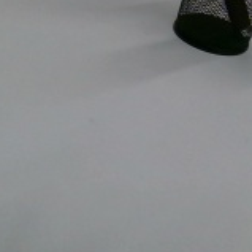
How far is pixel (167, 32) away from pixel (116, 42)?
A. 3.0 centimetres
B. 6.6 centimetres
-> B
camera to pixel (116, 42) distance pls
A. 32.8 centimetres
B. 19.9 centimetres
-> A
In this image, is pixel (224, 86) over 59 centimetres away from the camera?
A. No
B. Yes
-> A
When you look at this photo, can you tell me which of the two, pixel (167, 32) or pixel (165, 186), is positioned farther away from the camera that took it?
A. pixel (167, 32)
B. pixel (165, 186)
-> A
camera to pixel (67, 37) distance pls
A. 106.4 centimetres
B. 58.1 centimetres
C. 17.4 centimetres
D. 31.8 centimetres
-> D
how far pixel (167, 48) from pixel (224, 86)
A. 7.1 centimetres
B. 10.9 centimetres
-> A
